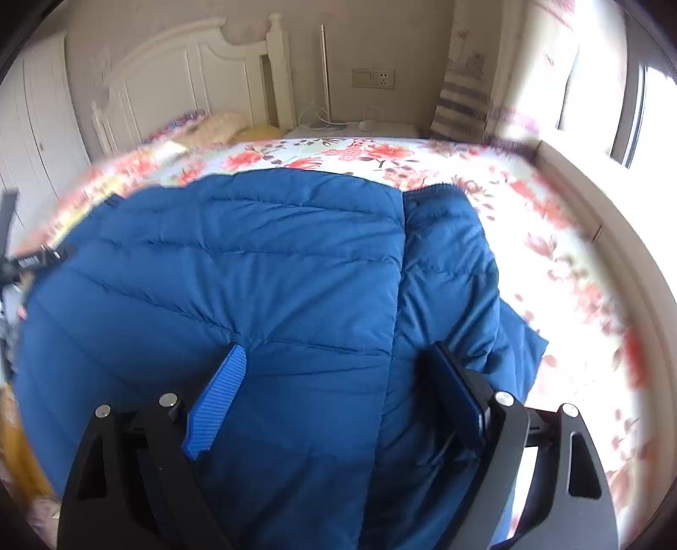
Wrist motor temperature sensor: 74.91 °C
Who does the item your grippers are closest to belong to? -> I can't tell who owns it from this photo.
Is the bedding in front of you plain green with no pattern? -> No, the bedding is white with a red and pink floral pattern.
Who is nearer to the camera, the wall socket at pixel 375,79 or the striped curtain at pixel 466,97? Format: JSON -> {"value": "striped curtain"}
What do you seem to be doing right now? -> I seem to be handling or folding a blue quilted garment on a bed.
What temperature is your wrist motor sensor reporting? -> My wrist motor sensor is reporting 74.91 °C.
